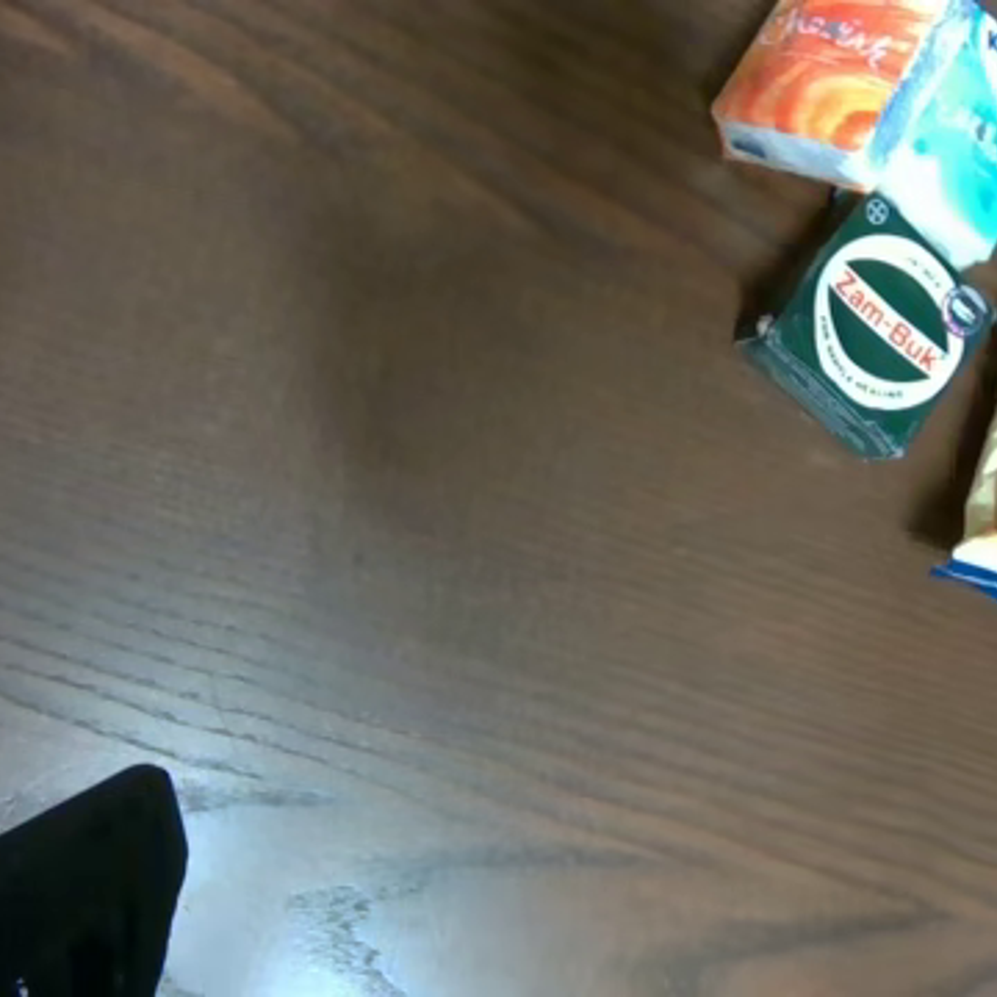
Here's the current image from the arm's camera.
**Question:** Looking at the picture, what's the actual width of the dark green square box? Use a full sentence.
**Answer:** In reality, the dark green square box is 6.0 centimetres wide.

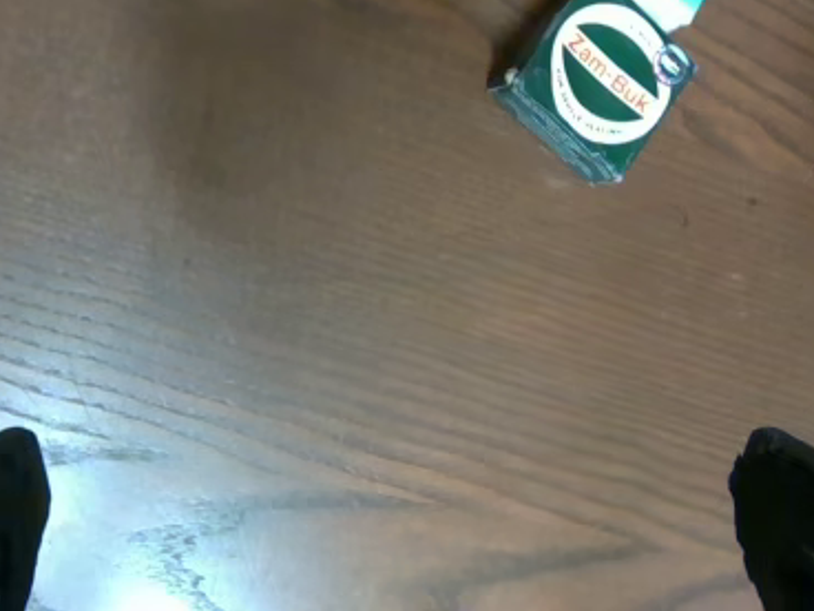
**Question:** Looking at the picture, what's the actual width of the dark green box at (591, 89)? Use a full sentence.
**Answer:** In reality, the dark green box at (591, 89) is 6.1 centimetres wide.

